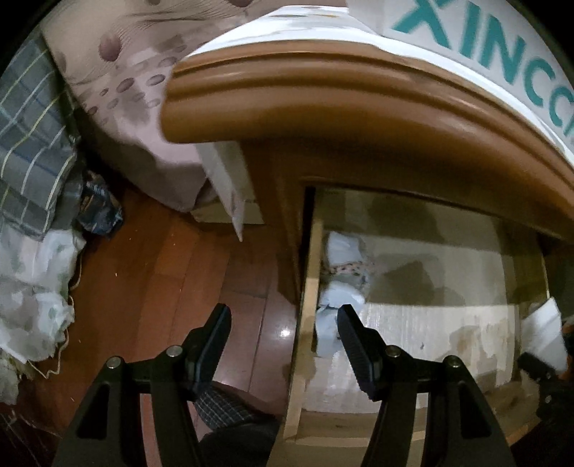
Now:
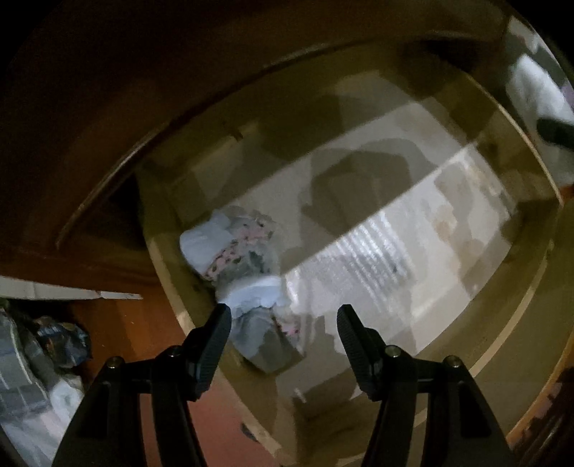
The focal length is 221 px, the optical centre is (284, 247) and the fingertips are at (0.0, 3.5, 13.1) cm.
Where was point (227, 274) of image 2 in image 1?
[344, 278]
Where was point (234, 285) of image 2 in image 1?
[343, 286]
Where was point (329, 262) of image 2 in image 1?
[392, 315]
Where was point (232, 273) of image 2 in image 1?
[347, 279]
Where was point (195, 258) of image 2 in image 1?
[333, 253]
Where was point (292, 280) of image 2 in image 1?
[365, 309]
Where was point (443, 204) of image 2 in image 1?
[472, 331]
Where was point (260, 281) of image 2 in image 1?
[355, 295]
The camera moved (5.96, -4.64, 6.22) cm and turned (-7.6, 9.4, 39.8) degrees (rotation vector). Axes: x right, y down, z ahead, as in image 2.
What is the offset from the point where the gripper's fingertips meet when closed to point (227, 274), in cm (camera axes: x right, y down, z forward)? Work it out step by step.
Match in image 1: (344, 278)
Lens distortion: small
Corrected for the turn = (344, 278) rotated by (7.6, -9.4, -39.8) degrees = (305, 218)
Shift in x = 305 - 227 = 78 px
Pixels from centre = 305 - 284 = 21 px
Depth = (focal length · move right - pixels from centre · move ahead) / shift = (221 · 5.96 - 21 · 6.22) / 78 = (1317.16 - 130.62) / 78 = 1186.54 / 78 = 15.2 cm
Right of the camera = (x - centre x) · depth / focal length = (227 - 284) · 15.2 / 221 = -3.9 cm
Down from the camera = (y - centre y) · depth / focal length = (274 - 247) · 15.2 / 221 = 1.9 cm
Offset = (right, down, depth) - fingertips = (-3.9, 1.9, 15.2) - (0.0, 3.5, 13.1) = (-3.9, -1.6, 2.1) cm
Would the fingertips close on that exact spot? no
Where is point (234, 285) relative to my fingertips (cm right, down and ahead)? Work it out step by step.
Match in image 1: (343, 286)
Lens distortion: too large to triangulate
Estimated depth ≈ 14.3 cm
Right of the camera = (x - centre x) · depth / focal length = (234 - 284) · 14.3 / 221 = -3.2 cm
Down from the camera = (y - centre y) · depth / focal length = (285 - 247) · 14.3 / 221 = 2.5 cm
Offset = (right, down, depth) - fingertips = (-3.2, 2.5, 14.3) - (0.0, 3.5, 13.1) = (-3.2, -1.0, 1.2) cm
Would the fingertips close on that exact spot? maybe
